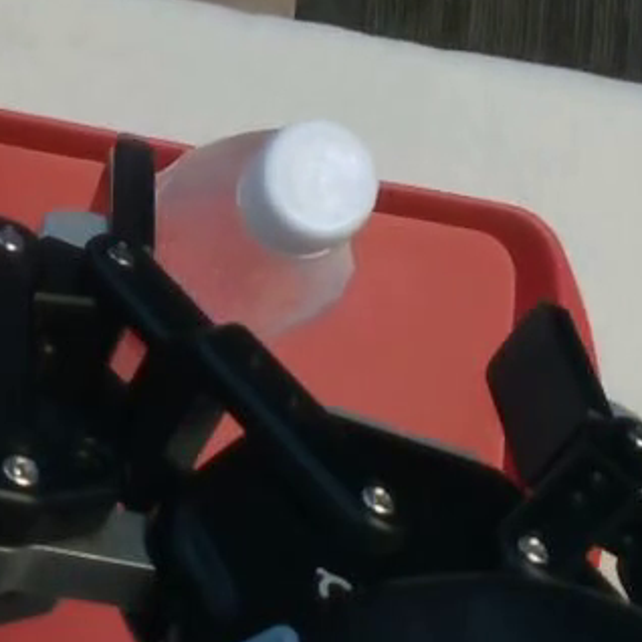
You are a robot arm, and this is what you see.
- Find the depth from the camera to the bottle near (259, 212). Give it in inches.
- ~12.3 inches.
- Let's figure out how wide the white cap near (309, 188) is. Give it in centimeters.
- ~3.1 centimeters.
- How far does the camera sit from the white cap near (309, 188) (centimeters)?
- ~30.9 centimeters.
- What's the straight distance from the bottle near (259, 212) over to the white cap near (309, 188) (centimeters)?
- ~1.4 centimeters.
